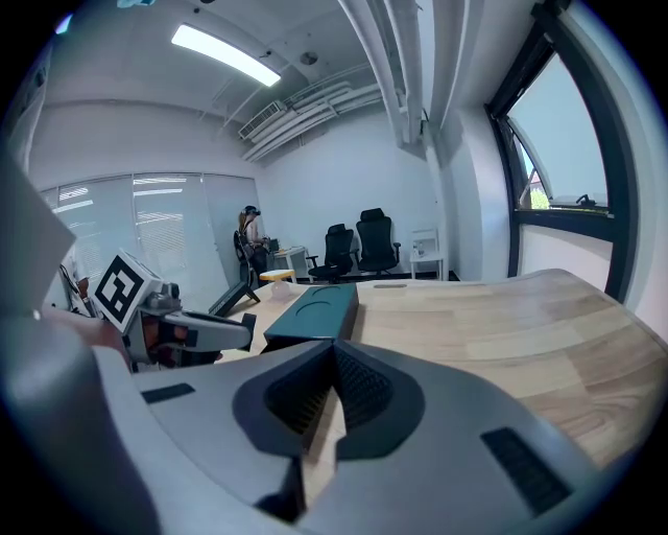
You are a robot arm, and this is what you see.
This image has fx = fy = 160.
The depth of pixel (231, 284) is 249 cm.
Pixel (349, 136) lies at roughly 216 cm from the camera.
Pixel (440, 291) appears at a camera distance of 42 cm.
